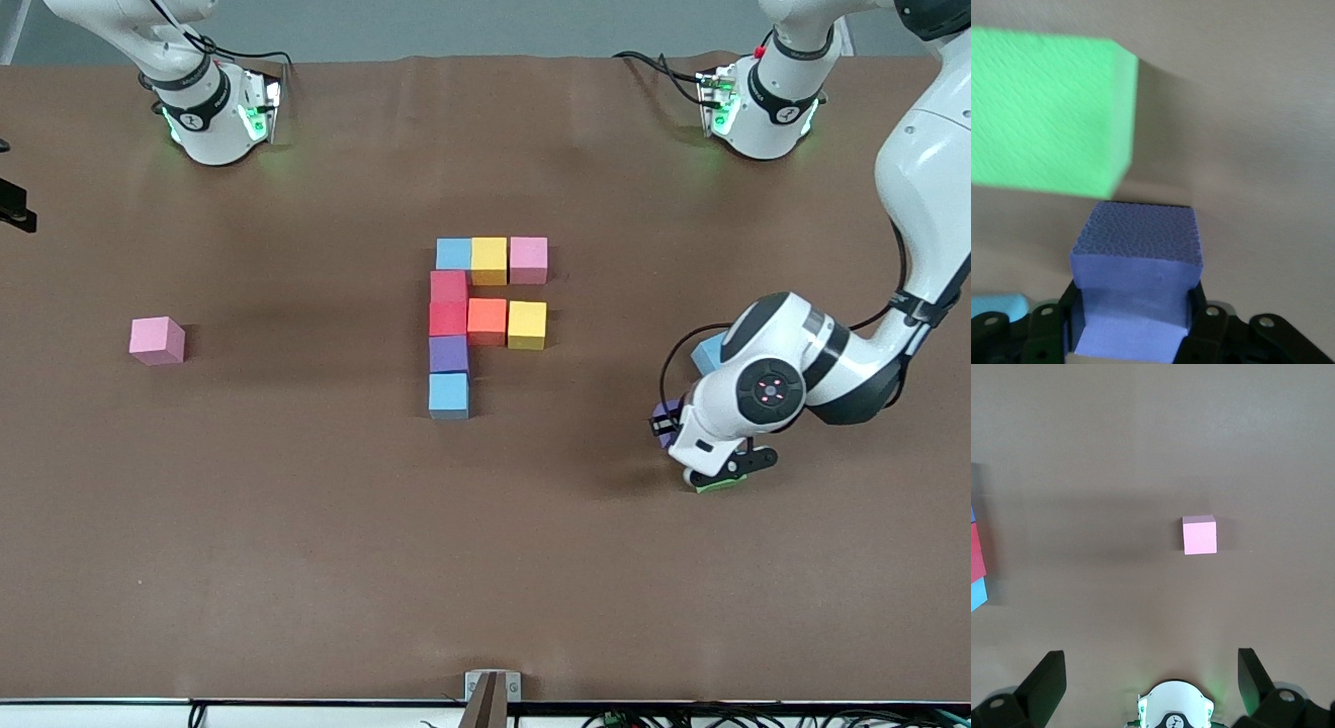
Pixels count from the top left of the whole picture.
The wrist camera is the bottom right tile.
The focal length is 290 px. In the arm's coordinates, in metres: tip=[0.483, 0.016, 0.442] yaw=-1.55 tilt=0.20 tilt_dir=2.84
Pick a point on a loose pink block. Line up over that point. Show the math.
Loose pink block: at (1200, 535)
Where the gripper would land: (1177, 511)
Error right in the picture ≈ 0.044 m
Error up in the picture ≈ -0.036 m
Picture right, in the arm's axes = (cos(yaw), sin(yaw)) = (cos(-1.55), sin(-1.55)) = (0.021, -1.000)
Picture up, in the arm's axes = (-sin(yaw), cos(yaw)) = (1.000, 0.021)
Move = error right × picture right + error up × picture up = 0.044 × (0.021, -1.000) + (-0.036) × (1.000, 0.021) = (-0.035, -0.045) m
Goal = tip + move = (0.483, 0.016) + (-0.035, -0.045) = (0.448, -0.029) m
Distance to move = √((-0.035)² + (-0.045)²) = 0.057 m
Lined up before the move (within 0.02 m)? 0.057 ≥ 0.02, so no
